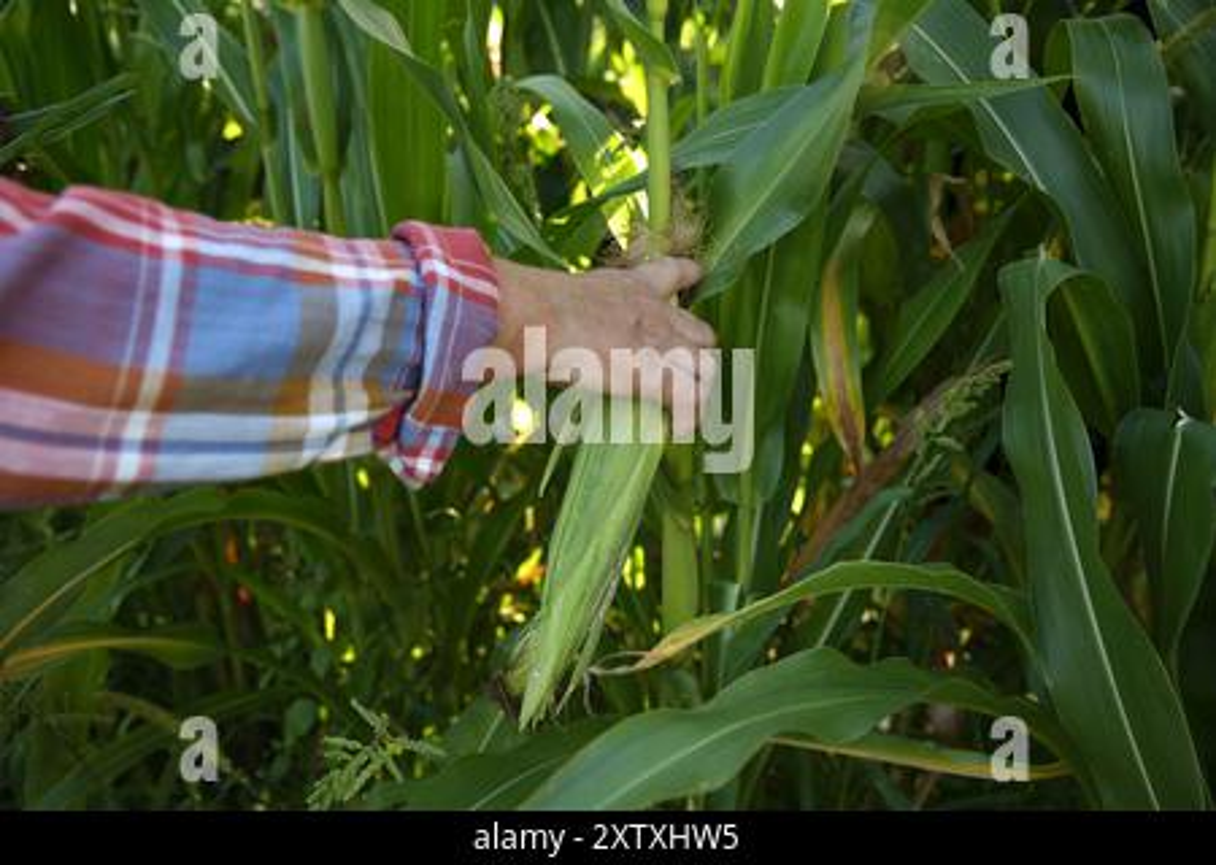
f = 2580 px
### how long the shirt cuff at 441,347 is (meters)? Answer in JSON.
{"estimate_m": 0.13}

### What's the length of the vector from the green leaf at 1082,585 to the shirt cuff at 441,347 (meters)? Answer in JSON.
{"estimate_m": 0.40}

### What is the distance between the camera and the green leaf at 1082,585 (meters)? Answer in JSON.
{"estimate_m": 1.44}

